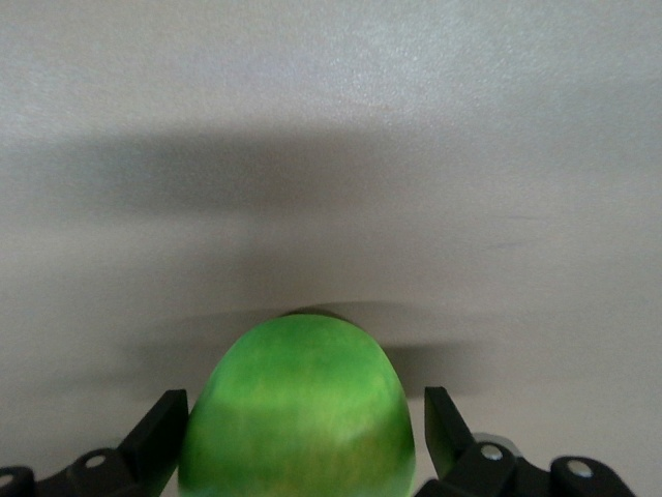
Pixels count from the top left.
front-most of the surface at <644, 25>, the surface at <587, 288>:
The surface at <644, 25>.
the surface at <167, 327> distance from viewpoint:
6.6 in.
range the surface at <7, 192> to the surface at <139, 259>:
2.1 in.
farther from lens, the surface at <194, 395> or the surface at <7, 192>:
The surface at <194, 395>.
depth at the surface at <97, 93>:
5.4 in.
